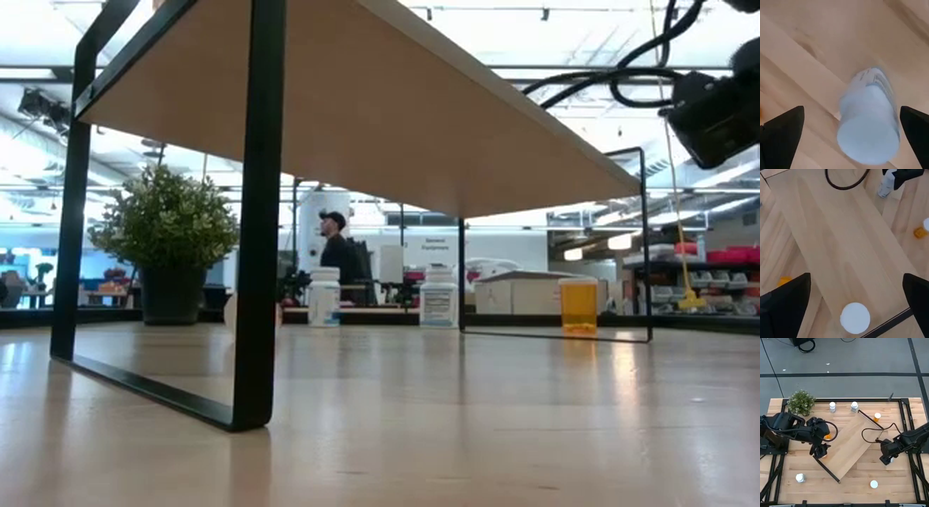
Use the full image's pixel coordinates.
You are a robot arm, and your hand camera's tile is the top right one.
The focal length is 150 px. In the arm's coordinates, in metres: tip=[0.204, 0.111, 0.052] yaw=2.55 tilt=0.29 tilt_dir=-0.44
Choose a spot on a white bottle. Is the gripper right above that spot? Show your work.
White bottle: at (869, 123)
Going straight down, the gripper lands at: (854, 111)
Offset right in the image ~ 0.012 m
Offset up in the image ~ 0.007 m, ignoring height (the point only appears below the landing spot because of the viewpoint)
Image right, in the arm's axes = (cos(yaw), sin(yaw)) = (cos(2.55), sin(2.55)) = (-0.830, 0.558)
Image up, in the arm's axes = (-sin(yaw), cos(yaw)) = (-0.558, -0.830)
Move = offset right * image right + offset up * image up = 0.012 * (-0.830, 0.558) + 0.007 * (-0.558, -0.830) = (-0.014, 0.001) m
New position = tip + move = (0.204, 0.111) + (-0.014, 0.001) = (0.190, 0.112) m
Distance to move = sqrt((-0.014)**2 + 0.001**2) = 0.014 m
Lined up (within 0.02 m)? 0.014 < 0.02, so yes
